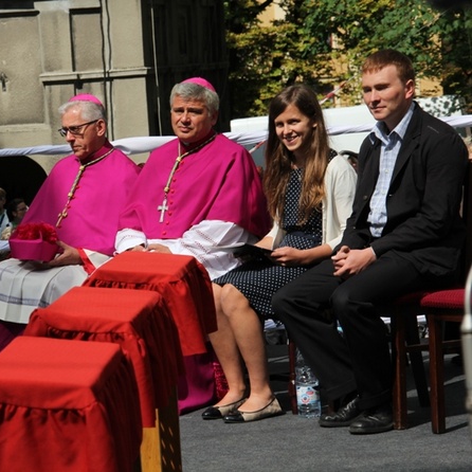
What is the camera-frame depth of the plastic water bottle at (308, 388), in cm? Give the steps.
Opposite edges: (298, 350), (305, 417)
Physical size across the view ≈ 28.2 cm
Size in pixels = √((305 - 298)² + (417 - 350)²) = 67 px
Focal length ≈ 2390 px
Distance = focal length × physical size / size in pixels = 2390 × 28.2 / 67 = 1005.9 cm
